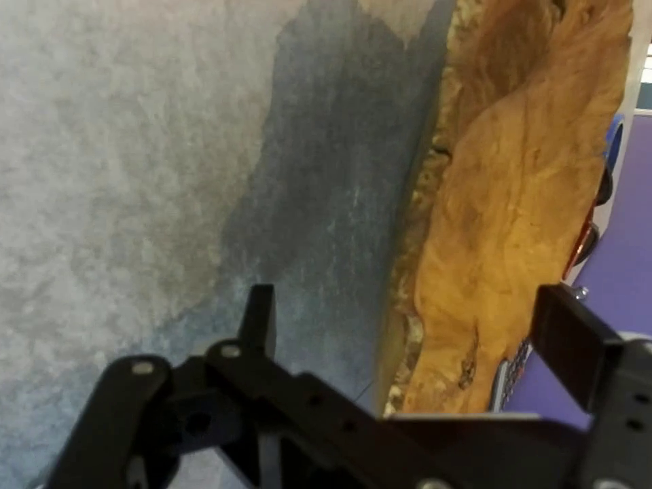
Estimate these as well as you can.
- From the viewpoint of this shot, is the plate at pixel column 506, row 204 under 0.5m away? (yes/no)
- yes
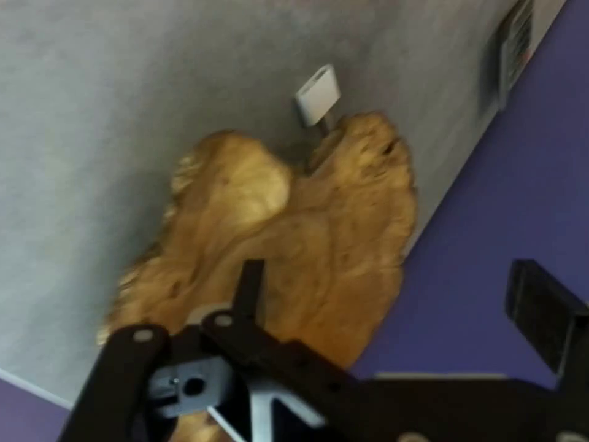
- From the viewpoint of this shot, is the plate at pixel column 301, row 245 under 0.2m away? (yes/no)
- no
